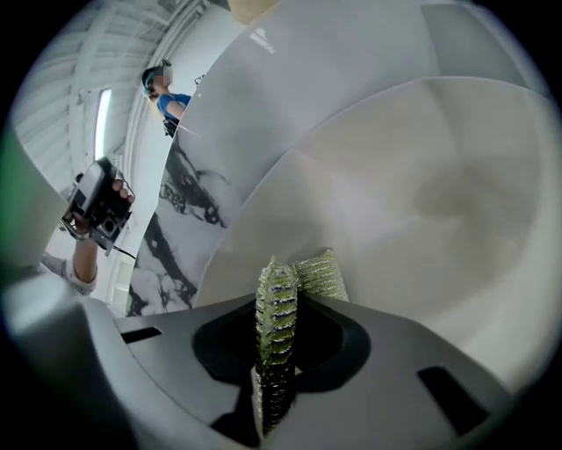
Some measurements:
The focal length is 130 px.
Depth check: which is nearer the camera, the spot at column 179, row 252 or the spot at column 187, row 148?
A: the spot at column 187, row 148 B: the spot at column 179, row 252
A: the spot at column 187, row 148
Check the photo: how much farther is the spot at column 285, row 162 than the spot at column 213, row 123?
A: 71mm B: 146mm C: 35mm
C: 35mm
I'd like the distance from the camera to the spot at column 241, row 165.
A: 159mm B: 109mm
B: 109mm
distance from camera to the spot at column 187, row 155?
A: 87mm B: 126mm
A: 87mm
